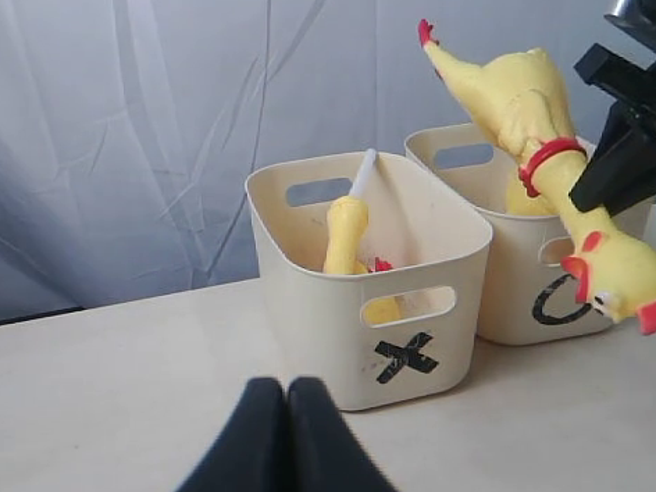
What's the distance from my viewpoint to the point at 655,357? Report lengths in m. 0.656 metres
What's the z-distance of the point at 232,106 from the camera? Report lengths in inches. 32.5 inches
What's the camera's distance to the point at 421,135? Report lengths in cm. 78.9 centimetres
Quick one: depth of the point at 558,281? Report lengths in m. 0.631 metres
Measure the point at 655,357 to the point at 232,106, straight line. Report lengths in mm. 524 millimetres
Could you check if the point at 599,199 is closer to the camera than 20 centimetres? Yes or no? no
